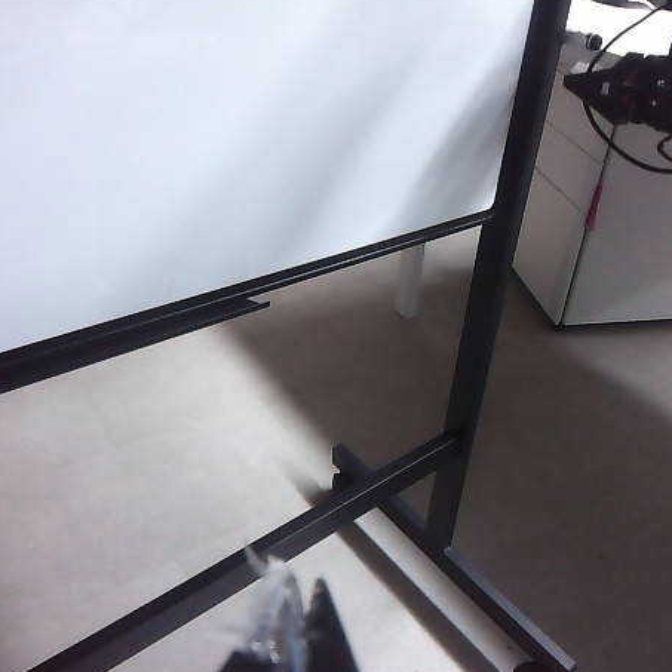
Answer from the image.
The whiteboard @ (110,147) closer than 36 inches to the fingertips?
yes
